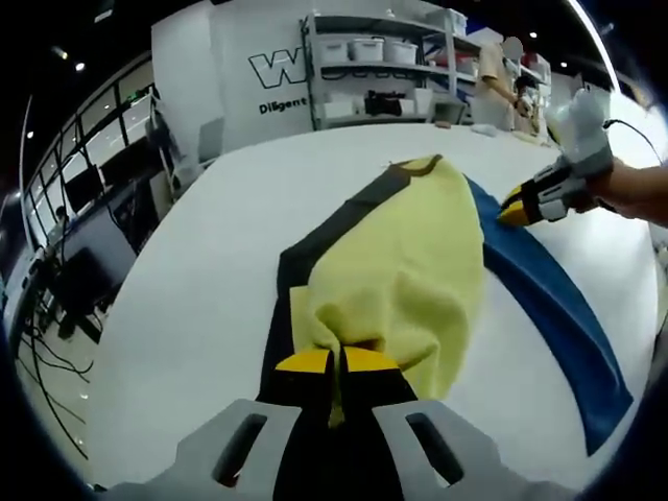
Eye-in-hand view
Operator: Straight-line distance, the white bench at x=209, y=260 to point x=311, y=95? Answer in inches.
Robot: About 98.8 in.
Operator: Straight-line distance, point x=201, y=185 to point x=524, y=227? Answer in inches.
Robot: About 26.2 in.
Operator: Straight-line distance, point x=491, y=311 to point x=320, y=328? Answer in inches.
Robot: About 5.1 in.
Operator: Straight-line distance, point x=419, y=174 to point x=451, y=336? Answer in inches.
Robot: About 10.5 in.
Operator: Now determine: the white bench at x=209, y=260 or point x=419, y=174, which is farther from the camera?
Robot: Point x=419, y=174.
